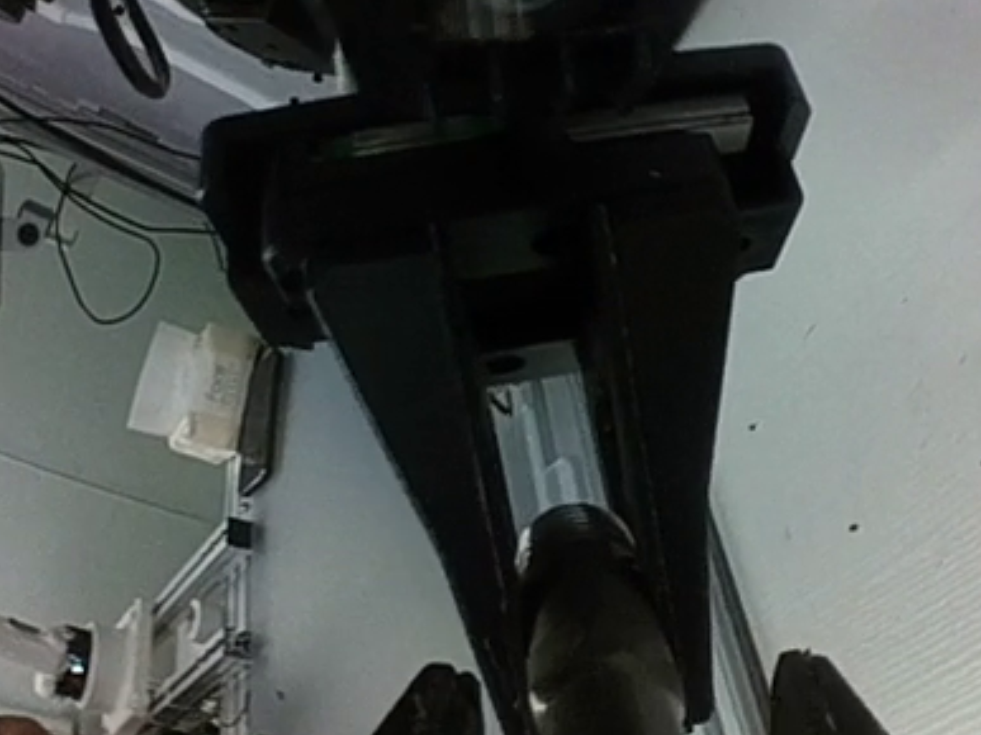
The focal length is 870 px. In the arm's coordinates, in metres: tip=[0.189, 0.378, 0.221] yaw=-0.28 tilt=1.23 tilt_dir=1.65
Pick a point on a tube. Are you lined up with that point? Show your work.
Tube: at (602, 670)
Spot straight below the gripper: (668, 701)
Error right in the picture ~ -0.010 m
Error up in the picture ~ 0.005 m
Picture right, in the arm's axes = (cos(yaw), sin(yaw)) = (cos(-0.28), sin(-0.28)) = (0.961, -0.276)
Picture up, in the arm's axes = (-sin(yaw), cos(yaw)) = (0.276, 0.961)
Move = error right * picture right + error up * picture up = -0.010 * (0.961, -0.276) + 0.005 * (0.276, 0.961) = (-0.008, 0.008) m
Goal = tip + move = (0.189, 0.378) + (-0.008, 0.008) = (0.181, 0.386) m
Distance to move = sqrt((-0.008)**2 + 0.008**2) = 0.011 m
Lined up (within 0.02 m)? 0.011 < 0.02, so yes
